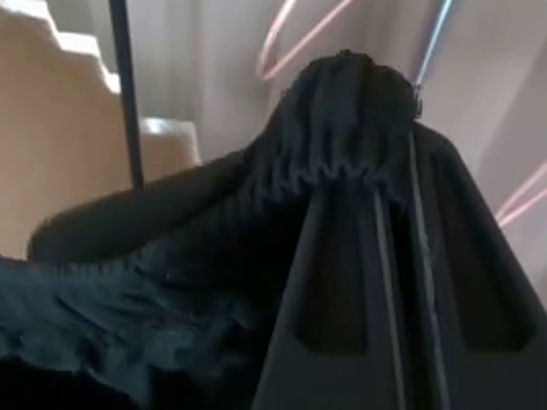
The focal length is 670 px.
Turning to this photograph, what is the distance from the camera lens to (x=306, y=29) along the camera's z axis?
0.966 metres

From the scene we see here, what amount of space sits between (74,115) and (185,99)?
0.306 m

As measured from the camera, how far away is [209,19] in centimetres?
112.3

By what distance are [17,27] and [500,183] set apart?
52.88 inches

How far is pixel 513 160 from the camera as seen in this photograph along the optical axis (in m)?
0.887

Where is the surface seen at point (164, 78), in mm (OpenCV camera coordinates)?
(-229, -271, 1446)

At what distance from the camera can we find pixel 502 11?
730 millimetres

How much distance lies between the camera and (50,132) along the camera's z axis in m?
1.584

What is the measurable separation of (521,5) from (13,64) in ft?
4.370

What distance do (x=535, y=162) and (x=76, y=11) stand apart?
114.4cm

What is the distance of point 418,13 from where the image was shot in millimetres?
788

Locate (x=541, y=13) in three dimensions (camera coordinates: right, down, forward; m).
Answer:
(0.305, -0.218, 0.723)

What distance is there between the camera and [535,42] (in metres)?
0.762

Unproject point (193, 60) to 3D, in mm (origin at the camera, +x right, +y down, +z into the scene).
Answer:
(-156, -289, 1337)

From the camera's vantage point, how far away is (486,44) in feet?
2.535

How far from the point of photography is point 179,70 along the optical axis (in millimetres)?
1399
